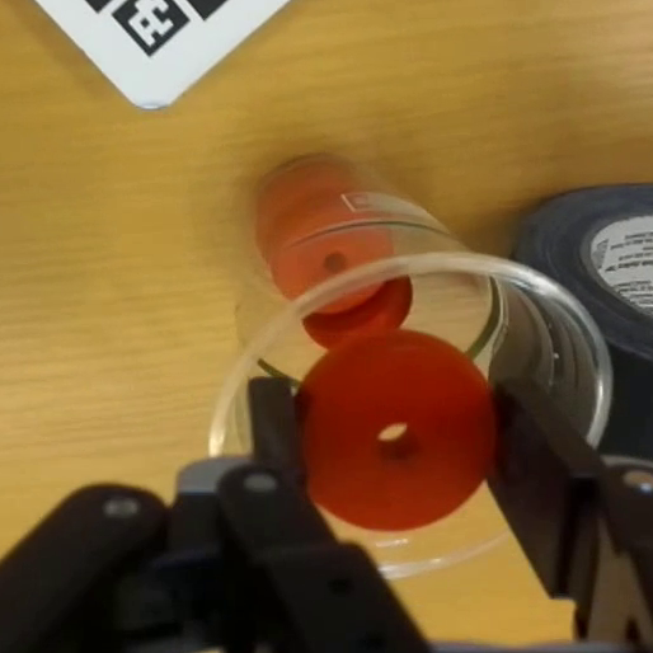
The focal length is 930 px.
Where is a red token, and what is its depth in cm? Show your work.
Position in the image: (395, 402)
Edges: (382, 333), (415, 528)
Size in pixels = √((415 - 382)² + (528 - 333)²) = 198 px
Real size ≈ 3.6 cm
Distance from the camera = focal length × real size / size in pixels = 930 × 3.6 / 198 = 16.9 cm
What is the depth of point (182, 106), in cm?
28.0
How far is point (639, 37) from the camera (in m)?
0.286
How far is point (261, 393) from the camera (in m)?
0.157
